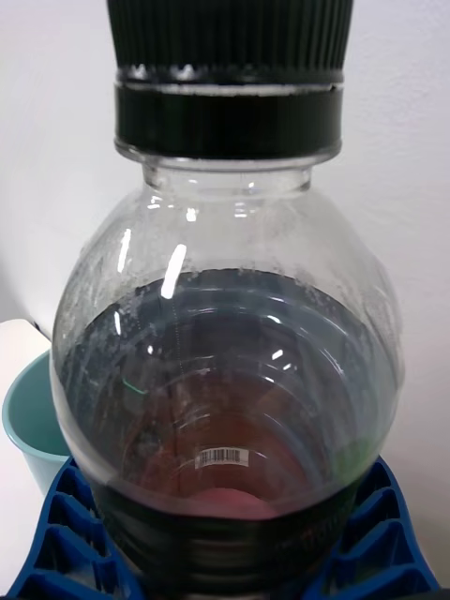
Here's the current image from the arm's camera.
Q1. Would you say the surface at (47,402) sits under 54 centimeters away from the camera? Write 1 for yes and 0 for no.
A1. 1

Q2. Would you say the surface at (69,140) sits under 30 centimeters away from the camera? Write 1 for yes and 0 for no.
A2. 0

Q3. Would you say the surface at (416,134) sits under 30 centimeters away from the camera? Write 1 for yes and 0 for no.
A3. 1

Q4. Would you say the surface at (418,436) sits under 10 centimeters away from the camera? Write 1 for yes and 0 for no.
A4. 0

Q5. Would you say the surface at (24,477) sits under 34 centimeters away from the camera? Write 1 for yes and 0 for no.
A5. 0

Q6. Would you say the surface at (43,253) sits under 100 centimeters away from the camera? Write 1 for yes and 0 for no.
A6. 1

